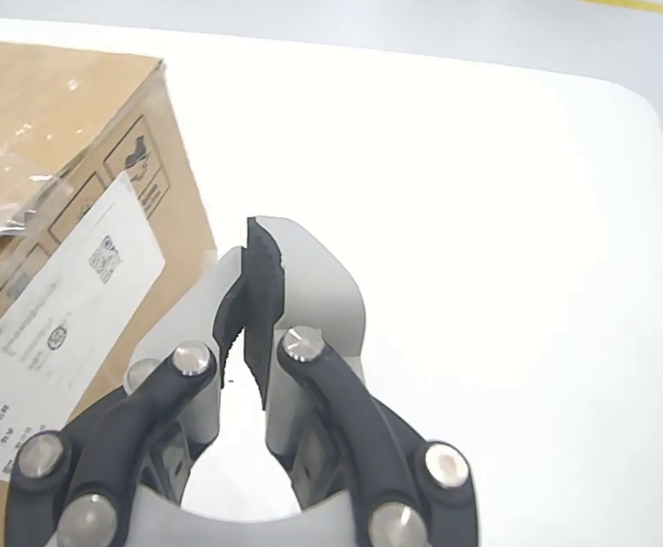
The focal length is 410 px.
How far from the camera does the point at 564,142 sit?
39.7 cm

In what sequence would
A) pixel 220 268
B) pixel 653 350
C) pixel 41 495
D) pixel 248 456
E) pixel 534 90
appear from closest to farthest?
1. pixel 41 495
2. pixel 220 268
3. pixel 248 456
4. pixel 653 350
5. pixel 534 90

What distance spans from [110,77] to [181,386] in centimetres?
16.4

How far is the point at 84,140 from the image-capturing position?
148 millimetres

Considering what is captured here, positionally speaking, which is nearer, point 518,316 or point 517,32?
point 518,316

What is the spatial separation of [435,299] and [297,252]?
8.59 inches

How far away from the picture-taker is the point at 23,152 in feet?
0.468

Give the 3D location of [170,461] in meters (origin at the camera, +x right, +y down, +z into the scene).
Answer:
(-0.031, 0.037, 0.076)

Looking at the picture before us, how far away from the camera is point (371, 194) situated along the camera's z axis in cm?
35.3

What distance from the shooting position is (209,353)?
0.274 ft

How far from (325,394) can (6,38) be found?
2.268ft

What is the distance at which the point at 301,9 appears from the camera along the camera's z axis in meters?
1.705

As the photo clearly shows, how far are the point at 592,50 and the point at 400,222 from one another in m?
1.771

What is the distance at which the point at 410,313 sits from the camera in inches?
11.76

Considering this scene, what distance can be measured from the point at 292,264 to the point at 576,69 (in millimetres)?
1848

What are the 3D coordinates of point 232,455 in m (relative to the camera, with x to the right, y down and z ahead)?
(-0.061, 0.110, 0.243)

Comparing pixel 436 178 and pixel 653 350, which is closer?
pixel 653 350

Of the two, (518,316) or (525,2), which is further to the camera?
(525,2)

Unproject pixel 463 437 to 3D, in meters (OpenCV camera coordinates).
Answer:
(0.075, 0.097, 0.261)

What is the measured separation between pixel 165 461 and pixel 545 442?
0.823ft

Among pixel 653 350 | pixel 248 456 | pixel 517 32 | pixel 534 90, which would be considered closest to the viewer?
pixel 248 456

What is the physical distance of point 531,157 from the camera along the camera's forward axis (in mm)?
384

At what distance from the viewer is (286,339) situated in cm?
8.6
